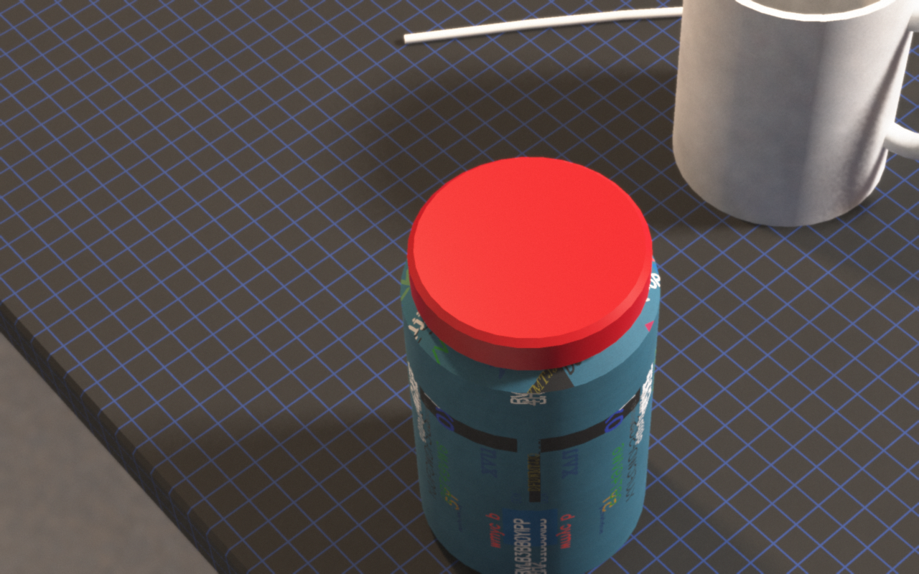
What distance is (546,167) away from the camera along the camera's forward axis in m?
0.580

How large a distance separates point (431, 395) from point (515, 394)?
3.6cm

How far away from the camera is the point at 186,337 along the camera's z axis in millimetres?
720

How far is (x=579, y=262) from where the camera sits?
0.557m

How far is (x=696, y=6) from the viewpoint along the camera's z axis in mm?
686

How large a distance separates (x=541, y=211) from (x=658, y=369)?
5.96 inches

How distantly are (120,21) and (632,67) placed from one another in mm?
221

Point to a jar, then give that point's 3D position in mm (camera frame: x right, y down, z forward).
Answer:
(530,364), at (21, 22, 548)

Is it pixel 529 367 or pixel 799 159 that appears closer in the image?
pixel 529 367

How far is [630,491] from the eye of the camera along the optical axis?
62.8 centimetres

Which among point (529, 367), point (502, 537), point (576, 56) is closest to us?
point (529, 367)

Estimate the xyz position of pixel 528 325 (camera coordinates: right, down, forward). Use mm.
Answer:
(20, 11, 544)

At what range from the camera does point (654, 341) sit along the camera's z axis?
0.580 metres

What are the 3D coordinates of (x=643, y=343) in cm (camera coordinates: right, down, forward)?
(5.5, 1.7, 56.6)

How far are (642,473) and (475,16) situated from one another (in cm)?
26.2

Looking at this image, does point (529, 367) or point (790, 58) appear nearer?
point (529, 367)

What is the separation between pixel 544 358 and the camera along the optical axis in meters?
0.546

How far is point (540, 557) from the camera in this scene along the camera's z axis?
63.0 cm
